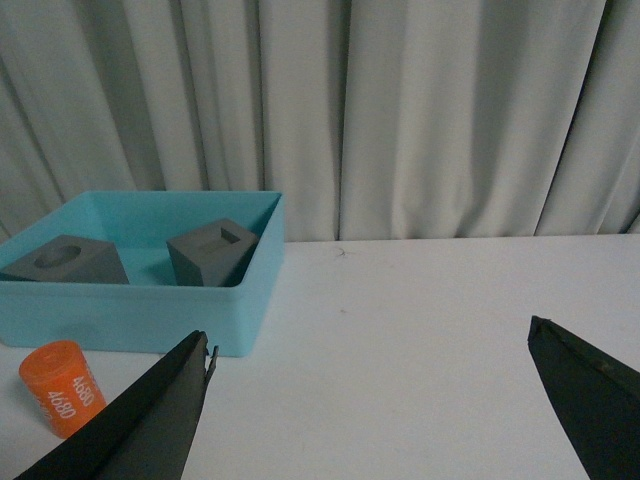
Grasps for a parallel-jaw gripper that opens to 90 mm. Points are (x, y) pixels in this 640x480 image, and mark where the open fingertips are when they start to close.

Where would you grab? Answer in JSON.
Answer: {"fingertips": [[18, 406], [101, 362]]}

